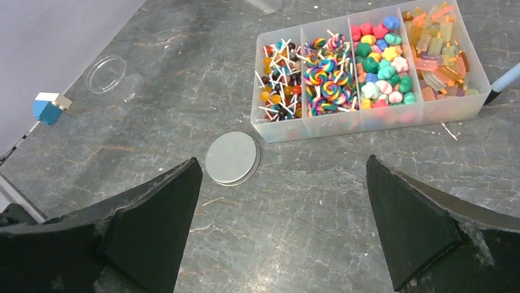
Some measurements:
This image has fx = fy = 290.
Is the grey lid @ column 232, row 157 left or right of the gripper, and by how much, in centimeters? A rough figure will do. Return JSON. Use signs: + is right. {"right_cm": -8}
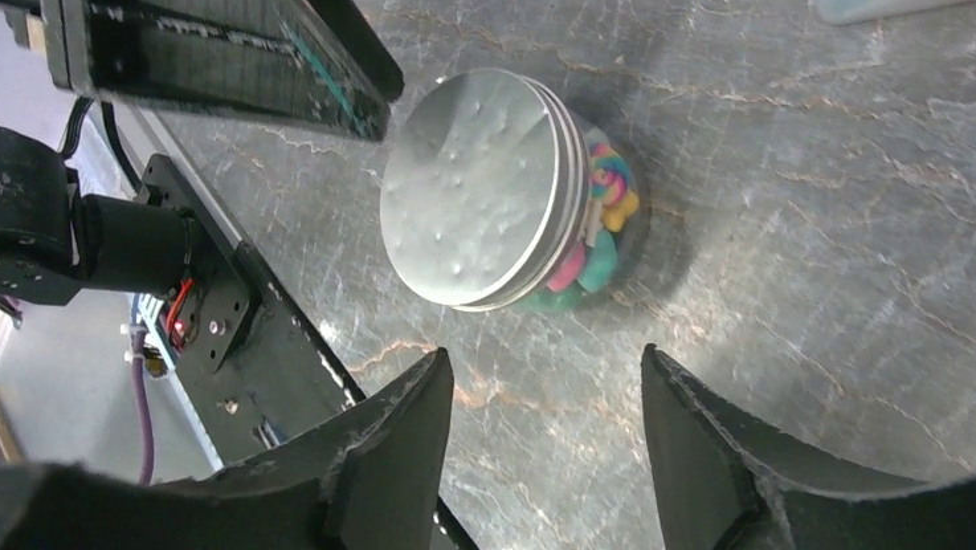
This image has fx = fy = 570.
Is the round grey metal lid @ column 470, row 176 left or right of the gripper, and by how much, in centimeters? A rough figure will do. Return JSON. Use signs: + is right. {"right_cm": -3}
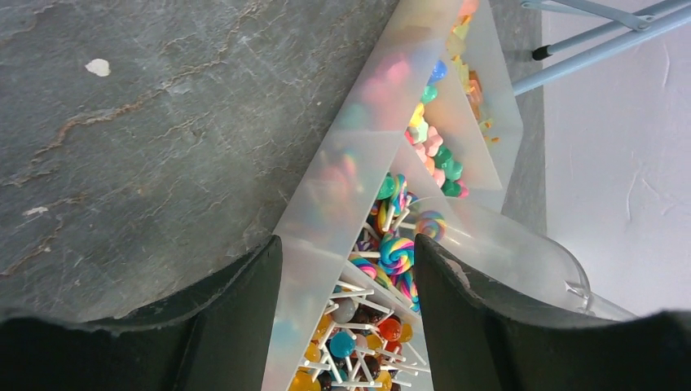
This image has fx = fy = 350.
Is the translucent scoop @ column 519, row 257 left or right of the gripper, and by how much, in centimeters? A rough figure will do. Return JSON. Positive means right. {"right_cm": 11}
